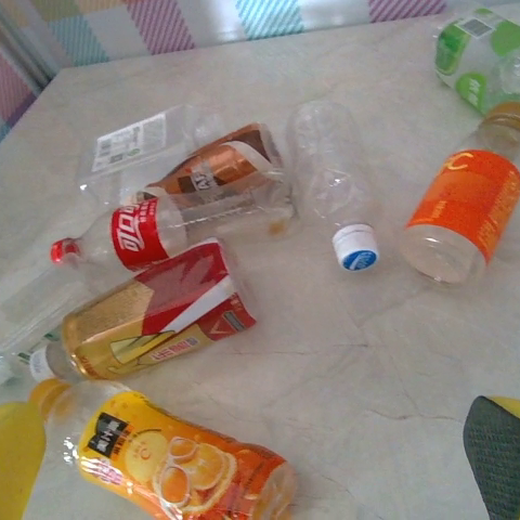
how far forward must the claw go to be level with the blue-white cap at <354, 243>
Answer:
20.8 cm
How far does the white-capped bottle at <330, 161> sit from the gripper fingertips?
Answer:
27.4 cm
By how much, and which way, is the blue-white cap at <354, 243> off to the side of the gripper?
Answer:
7.3 cm to the right
